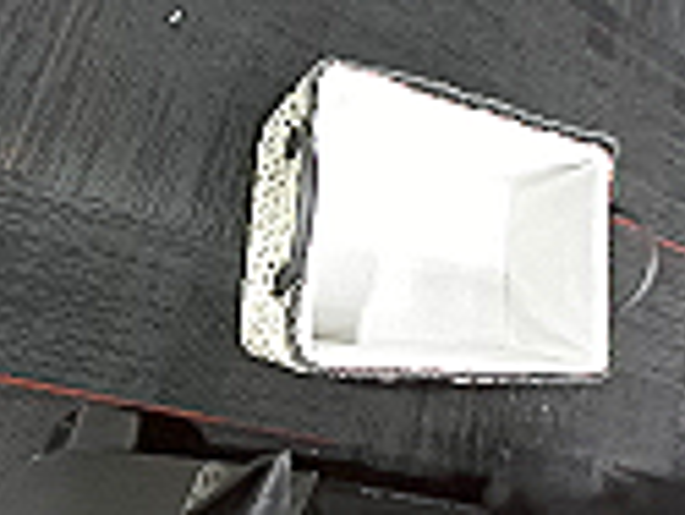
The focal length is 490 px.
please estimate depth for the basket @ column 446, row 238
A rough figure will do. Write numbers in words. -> Sixty-seven centimetres
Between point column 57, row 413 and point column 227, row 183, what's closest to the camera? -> Point column 57, row 413
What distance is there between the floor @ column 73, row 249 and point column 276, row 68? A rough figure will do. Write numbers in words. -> Thirty-two centimetres
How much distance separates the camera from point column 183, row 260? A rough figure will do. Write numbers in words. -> Fifty-five centimetres
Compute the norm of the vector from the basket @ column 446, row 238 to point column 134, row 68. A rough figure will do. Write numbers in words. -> Forty-three centimetres
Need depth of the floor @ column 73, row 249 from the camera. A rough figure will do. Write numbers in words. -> Fifty-one centimetres
